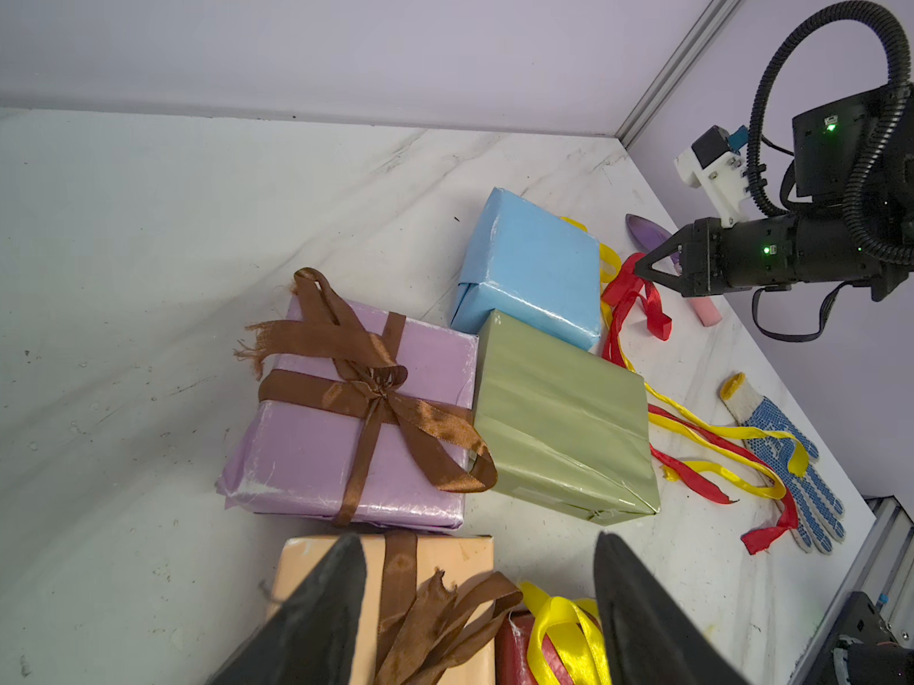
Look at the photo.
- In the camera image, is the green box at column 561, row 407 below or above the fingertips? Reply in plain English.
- The green box at column 561, row 407 appears above the fingertips in the camera image.
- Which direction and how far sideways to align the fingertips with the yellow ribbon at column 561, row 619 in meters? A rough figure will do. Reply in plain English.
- For the yellow ribbon at column 561, row 619: 0.05 meters to the right.
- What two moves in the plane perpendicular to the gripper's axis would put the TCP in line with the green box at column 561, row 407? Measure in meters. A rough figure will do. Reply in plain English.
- The sideways and vertical offset from the gripper's axis to the green box at column 561, row 407 is 0.06 meters to the right and 0.11 meters down.
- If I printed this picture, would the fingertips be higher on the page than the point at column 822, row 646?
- Yes.
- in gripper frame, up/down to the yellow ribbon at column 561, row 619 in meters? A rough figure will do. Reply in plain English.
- Move 0.17 meters down.
